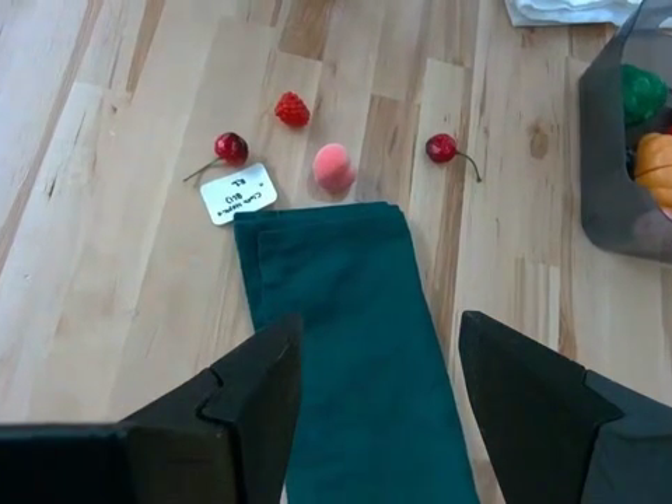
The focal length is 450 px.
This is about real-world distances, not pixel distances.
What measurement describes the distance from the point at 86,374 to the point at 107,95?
0.203m

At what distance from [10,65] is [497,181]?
0.386 metres

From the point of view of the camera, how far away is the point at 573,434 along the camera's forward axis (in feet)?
0.203

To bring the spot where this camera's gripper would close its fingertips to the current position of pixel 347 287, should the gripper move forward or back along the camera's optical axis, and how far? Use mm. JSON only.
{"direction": "forward", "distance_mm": 215}

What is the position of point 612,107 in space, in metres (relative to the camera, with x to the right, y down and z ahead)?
(0.222, -0.116, 0.356)

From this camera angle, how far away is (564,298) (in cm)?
35.7

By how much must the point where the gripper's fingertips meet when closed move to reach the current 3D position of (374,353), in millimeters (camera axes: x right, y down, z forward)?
(14, 51, 206)

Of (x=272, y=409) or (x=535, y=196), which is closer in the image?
(x=272, y=409)

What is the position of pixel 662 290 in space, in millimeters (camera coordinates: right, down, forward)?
(277, 33, 373)

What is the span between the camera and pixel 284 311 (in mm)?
309

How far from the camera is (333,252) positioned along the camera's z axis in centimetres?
32.7

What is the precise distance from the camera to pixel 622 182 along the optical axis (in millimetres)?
329

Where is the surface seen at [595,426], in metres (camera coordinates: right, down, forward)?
(0.034, 0.023, 0.057)

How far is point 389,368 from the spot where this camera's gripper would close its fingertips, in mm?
215

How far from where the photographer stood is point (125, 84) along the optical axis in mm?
349

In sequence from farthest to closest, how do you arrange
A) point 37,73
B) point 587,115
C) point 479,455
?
point 587,115 → point 37,73 → point 479,455

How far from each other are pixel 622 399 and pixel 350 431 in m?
0.255

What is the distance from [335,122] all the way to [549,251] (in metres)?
0.204

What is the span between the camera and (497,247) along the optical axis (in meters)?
0.360

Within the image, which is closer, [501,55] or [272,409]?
[272,409]

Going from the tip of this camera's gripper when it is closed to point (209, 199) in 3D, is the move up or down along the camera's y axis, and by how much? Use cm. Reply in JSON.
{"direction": "up", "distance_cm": 5.8}

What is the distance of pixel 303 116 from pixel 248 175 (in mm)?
63

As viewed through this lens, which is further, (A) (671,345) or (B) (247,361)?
(A) (671,345)

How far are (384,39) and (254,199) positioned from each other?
0.190 m

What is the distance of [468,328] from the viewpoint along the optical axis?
3.97 inches

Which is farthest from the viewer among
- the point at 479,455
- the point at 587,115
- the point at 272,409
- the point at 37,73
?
the point at 587,115

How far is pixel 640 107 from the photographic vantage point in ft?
1.210
